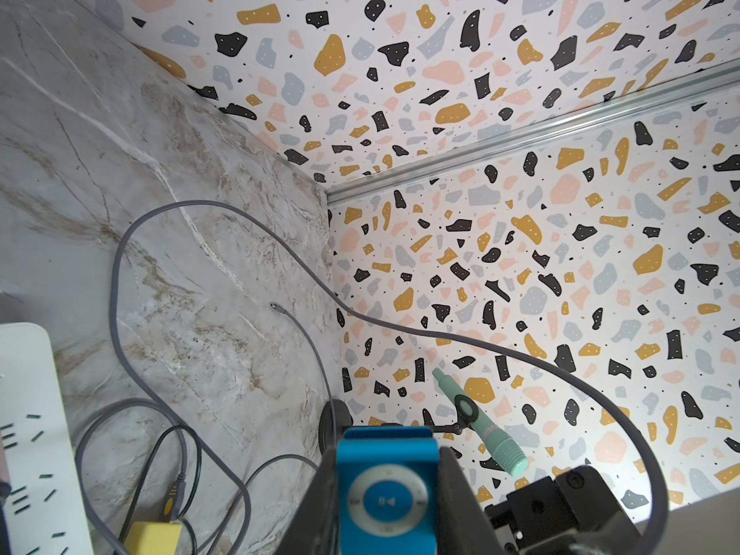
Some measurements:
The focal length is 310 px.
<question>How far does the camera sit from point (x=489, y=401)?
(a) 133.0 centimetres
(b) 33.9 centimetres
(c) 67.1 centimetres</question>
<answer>(c)</answer>
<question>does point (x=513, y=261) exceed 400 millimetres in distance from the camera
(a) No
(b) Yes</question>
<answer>(b)</answer>
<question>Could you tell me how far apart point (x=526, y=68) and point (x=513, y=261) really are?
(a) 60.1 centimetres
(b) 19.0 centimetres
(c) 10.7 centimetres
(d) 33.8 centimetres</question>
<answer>(d)</answer>
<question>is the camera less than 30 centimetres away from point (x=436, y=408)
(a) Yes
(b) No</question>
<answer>(b)</answer>
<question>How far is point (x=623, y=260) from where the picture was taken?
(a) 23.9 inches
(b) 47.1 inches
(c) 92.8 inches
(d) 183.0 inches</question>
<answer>(a)</answer>
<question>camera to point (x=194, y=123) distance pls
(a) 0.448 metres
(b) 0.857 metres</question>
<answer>(a)</answer>
